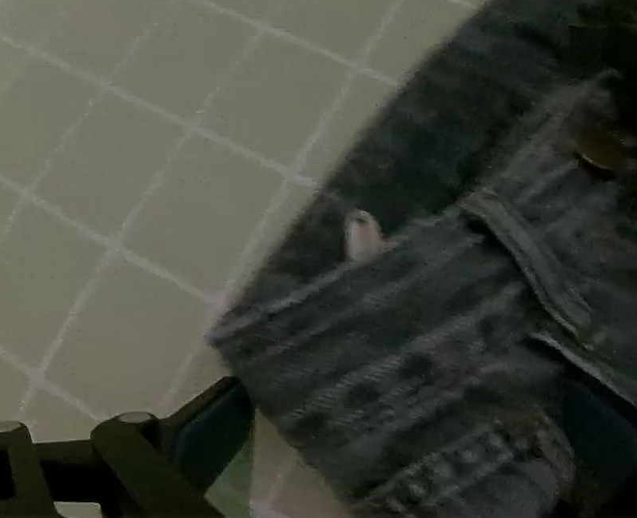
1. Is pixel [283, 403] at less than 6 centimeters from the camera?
No
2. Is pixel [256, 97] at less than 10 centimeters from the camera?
No
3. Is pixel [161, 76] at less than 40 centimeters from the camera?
Yes
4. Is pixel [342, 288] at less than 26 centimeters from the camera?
Yes
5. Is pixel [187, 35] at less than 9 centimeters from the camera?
No
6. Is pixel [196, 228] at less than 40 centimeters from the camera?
Yes
